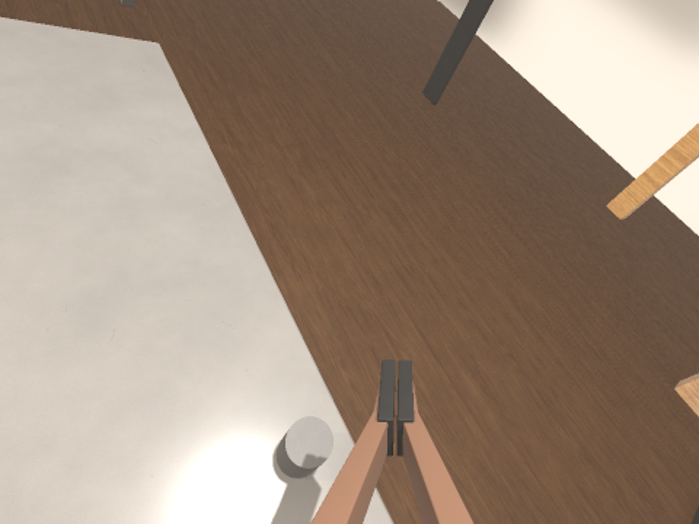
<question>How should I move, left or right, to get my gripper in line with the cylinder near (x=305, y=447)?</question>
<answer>Left.</answer>
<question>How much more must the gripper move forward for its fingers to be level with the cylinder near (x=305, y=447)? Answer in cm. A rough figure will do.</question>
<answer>3 cm.</answer>
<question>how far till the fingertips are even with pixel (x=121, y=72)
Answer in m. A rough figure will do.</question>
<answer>0.27 m.</answer>
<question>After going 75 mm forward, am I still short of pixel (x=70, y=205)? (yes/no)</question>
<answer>Yes.</answer>
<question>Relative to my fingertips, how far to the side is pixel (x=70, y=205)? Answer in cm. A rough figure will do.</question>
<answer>23 cm left.</answer>
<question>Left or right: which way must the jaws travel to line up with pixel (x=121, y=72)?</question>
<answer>Left.</answer>
